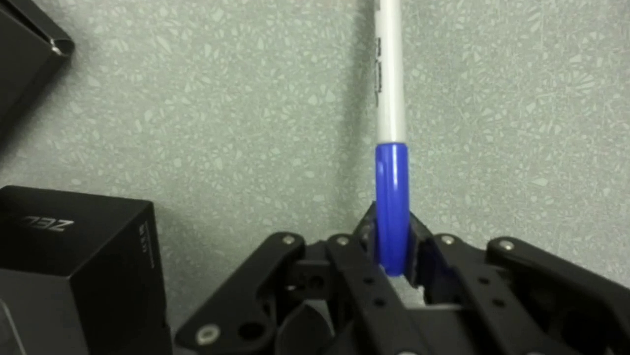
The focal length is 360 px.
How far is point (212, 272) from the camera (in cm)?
25.6
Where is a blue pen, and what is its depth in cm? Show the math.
Pixel: (392, 166)
Opposite edges: (377, 137), (405, 137)
Size in pixels = 405 - 377 = 28 px
Physical size ≈ 1.2 cm
Distance from the camera = focal length * physical size / size in pixels = 360 * 1.2 / 28 = 15.4 cm
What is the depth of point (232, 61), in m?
0.19
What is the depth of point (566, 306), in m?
0.10
